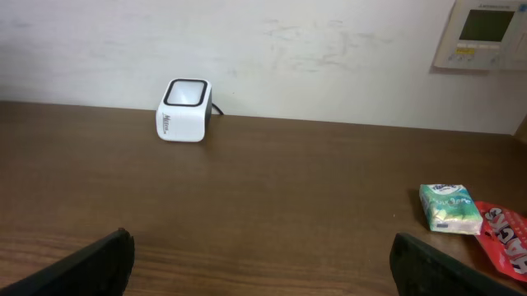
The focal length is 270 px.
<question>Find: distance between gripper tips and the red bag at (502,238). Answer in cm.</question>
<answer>34.3cm.</answer>
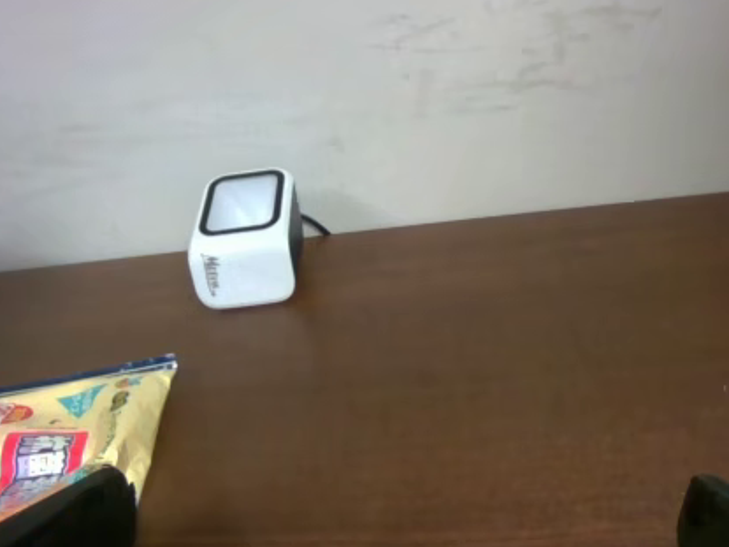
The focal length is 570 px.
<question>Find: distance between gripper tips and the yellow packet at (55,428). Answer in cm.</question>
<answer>33.4cm.</answer>
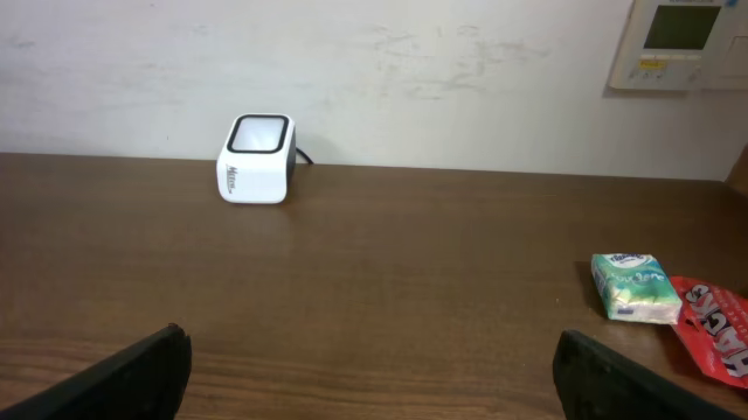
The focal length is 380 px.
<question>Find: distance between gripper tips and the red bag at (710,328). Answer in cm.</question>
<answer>34.2cm.</answer>
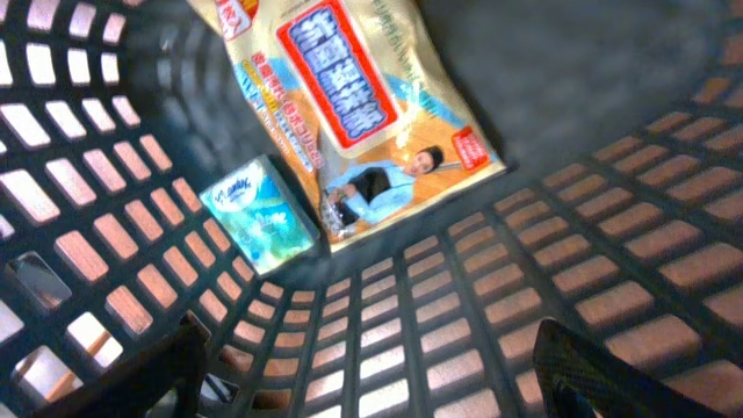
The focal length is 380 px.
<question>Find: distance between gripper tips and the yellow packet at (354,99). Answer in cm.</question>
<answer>17.9cm.</answer>
